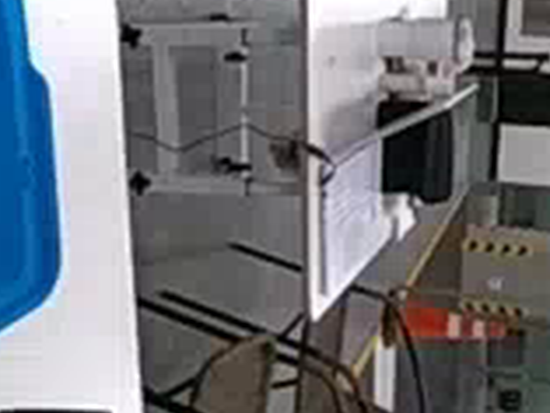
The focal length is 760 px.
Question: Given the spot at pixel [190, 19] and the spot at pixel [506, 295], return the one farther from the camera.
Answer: The spot at pixel [506, 295].

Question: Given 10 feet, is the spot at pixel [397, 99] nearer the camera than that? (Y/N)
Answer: Y.

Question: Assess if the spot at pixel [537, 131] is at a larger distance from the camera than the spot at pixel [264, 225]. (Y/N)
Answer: Y.

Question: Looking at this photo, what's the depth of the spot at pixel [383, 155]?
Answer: ~5.3 feet.

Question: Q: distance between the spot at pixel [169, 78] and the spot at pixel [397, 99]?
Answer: ~1.7 feet.

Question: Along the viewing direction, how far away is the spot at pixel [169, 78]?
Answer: ~4.8 feet.

